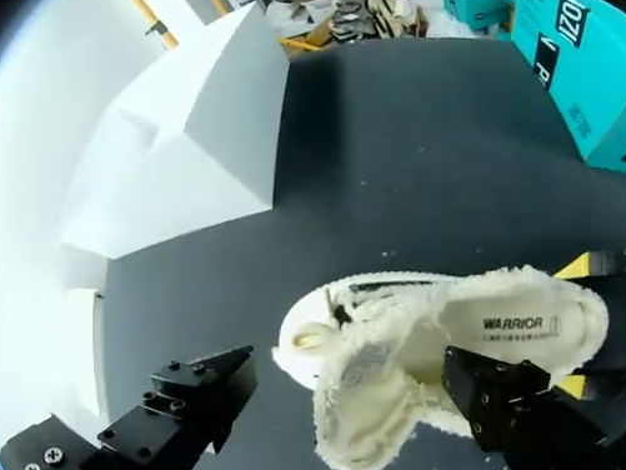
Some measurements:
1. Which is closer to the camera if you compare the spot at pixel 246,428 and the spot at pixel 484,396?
The spot at pixel 484,396 is closer.
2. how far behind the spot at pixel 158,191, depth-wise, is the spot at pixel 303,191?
It's 5.1 cm deeper.
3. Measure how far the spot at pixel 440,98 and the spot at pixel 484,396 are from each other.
roughly 31.4 cm
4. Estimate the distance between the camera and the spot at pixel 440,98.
About 26.1 cm.
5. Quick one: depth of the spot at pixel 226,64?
Roughly 20.9 cm from the viewpoint.
